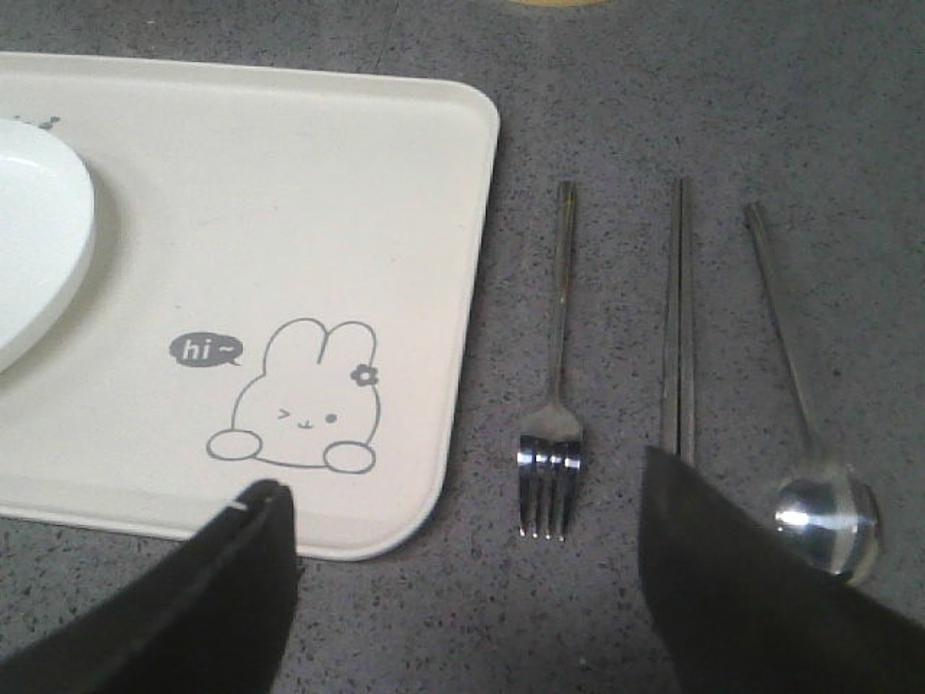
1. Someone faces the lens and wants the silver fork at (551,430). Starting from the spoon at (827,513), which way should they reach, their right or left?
right
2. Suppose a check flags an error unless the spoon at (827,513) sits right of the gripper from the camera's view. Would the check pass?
yes
